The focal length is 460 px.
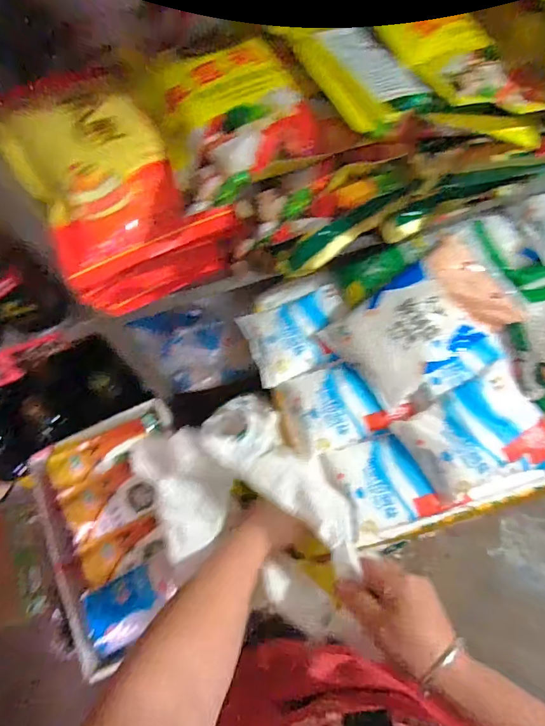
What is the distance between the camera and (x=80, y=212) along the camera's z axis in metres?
0.388

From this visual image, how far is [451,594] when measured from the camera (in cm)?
116.3

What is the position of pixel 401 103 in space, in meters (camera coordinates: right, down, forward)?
(0.099, -0.200, 0.355)

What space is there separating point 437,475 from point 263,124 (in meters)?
0.438

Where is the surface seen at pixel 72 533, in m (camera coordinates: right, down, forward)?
(-0.309, 0.263, 0.713)

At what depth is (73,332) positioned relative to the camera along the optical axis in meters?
0.555

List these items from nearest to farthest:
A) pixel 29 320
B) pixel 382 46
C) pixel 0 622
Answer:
pixel 382 46 → pixel 29 320 → pixel 0 622

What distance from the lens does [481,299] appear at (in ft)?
1.900

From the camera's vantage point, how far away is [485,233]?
60.2 centimetres

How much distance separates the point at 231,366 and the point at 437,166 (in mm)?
491

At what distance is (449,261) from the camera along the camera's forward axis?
59.9 centimetres

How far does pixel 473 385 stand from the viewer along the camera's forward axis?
0.566 m

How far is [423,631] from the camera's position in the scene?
0.359m

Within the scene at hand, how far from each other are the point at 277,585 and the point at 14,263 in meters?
0.406

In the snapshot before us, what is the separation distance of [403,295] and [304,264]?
0.166m

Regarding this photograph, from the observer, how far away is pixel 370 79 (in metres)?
0.372

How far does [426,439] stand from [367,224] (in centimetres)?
26.7

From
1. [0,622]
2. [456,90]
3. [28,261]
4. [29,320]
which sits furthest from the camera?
[0,622]

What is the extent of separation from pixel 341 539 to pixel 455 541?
89.2 cm

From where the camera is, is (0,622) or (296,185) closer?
(296,185)

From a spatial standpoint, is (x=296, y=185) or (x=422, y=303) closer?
(x=296, y=185)

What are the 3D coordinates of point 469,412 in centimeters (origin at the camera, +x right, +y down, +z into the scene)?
(23.8, 6.0, 55.6)

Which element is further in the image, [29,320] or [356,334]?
[356,334]
